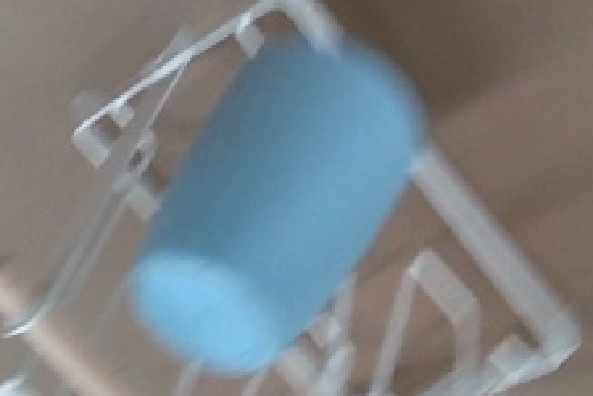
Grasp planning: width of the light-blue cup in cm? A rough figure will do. Around 7 cm, I'd say.
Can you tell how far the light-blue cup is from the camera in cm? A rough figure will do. The camera is 32 cm from the light-blue cup.
